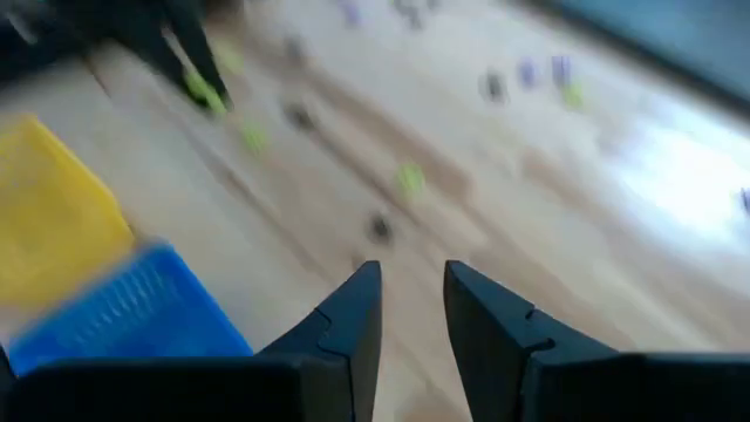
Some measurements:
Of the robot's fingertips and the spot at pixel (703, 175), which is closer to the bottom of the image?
The robot's fingertips are nearer the bottom of the image than the spot at pixel (703, 175).
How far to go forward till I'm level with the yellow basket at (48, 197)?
The yellow basket at (48, 197): 10.1in.
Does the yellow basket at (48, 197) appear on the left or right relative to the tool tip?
Pretty sure it's left.
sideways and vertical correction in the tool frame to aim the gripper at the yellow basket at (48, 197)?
Move the gripper 13.4in to the left and 2.5in down.
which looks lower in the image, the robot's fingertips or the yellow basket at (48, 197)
In the image, the robot's fingertips appear lower than the yellow basket at (48, 197).
